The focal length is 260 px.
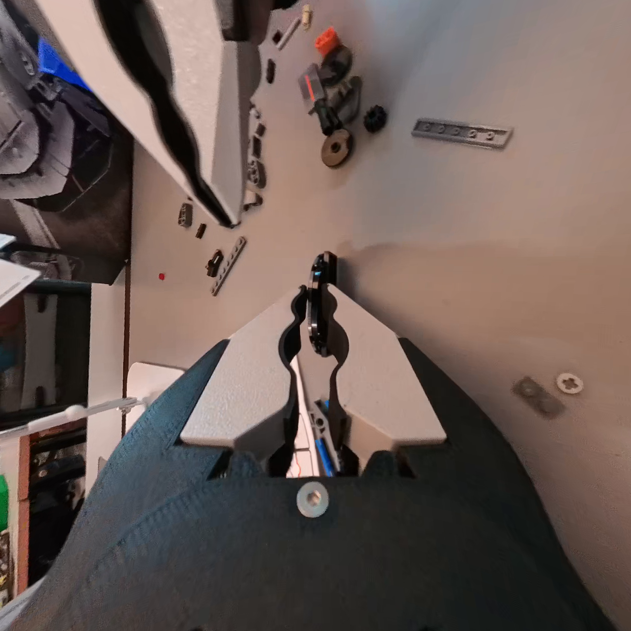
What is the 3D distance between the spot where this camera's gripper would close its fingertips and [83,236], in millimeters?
368

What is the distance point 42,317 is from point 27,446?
2.132ft

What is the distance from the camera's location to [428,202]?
143 millimetres

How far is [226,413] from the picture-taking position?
69 millimetres

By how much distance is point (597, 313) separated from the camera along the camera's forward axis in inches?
4.09

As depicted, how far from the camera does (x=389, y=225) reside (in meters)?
0.15

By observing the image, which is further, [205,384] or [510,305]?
[510,305]

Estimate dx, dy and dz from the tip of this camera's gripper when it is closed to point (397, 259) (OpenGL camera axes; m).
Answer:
(0.047, 0.017, 0.000)

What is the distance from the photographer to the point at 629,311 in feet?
0.33

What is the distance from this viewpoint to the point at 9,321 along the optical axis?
89.6cm

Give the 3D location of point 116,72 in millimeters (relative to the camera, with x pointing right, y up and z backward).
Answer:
(-67, 81, -89)

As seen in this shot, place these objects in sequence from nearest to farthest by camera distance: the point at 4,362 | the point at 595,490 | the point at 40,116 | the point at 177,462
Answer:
the point at 177,462, the point at 595,490, the point at 40,116, the point at 4,362

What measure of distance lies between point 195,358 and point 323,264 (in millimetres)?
190

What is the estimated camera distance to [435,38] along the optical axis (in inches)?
5.64

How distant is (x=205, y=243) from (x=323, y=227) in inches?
5.70

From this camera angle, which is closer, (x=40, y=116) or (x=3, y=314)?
(x=40, y=116)

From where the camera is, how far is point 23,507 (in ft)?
3.71

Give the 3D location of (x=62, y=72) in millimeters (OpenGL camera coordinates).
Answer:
(-268, 258, -281)

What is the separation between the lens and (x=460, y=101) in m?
0.14

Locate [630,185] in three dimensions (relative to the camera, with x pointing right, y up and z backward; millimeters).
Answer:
(119, 49, -100)

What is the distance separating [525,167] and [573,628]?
149 mm

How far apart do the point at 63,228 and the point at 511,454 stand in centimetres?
46.8

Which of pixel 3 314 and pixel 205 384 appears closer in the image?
pixel 205 384

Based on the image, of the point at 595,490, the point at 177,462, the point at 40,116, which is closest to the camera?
the point at 177,462

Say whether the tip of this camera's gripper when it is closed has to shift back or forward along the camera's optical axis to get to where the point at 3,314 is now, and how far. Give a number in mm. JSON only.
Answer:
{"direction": "forward", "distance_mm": 736}

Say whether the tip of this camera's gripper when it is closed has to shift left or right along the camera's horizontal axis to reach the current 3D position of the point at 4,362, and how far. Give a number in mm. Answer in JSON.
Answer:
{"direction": "left", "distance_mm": 1019}

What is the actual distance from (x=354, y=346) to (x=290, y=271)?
0.12m
